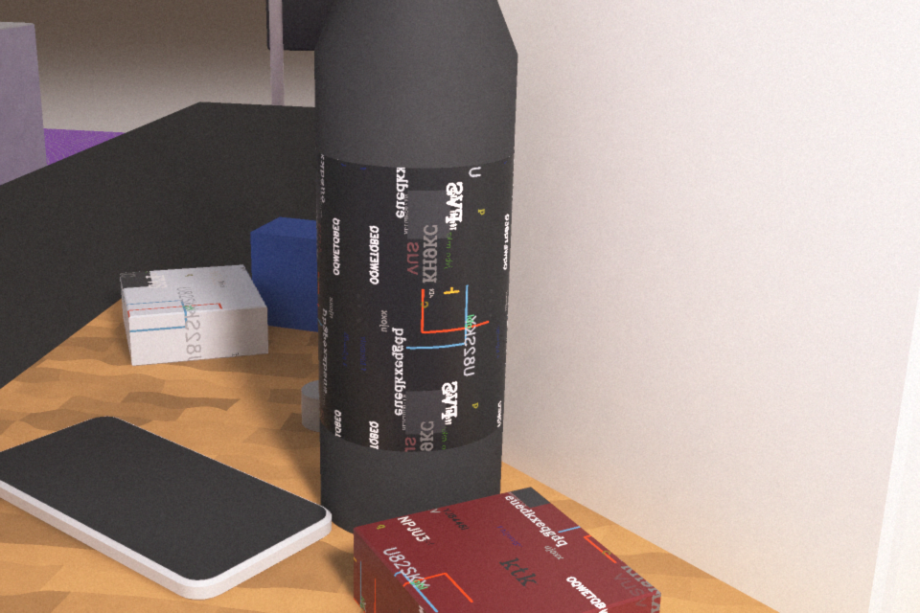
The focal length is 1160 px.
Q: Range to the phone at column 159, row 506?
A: Roughly 46.3 cm.
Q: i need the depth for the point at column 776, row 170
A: 38.3 cm.
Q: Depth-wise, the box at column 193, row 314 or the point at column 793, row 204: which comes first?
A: the point at column 793, row 204
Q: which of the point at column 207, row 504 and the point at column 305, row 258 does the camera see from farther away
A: I think the point at column 305, row 258.
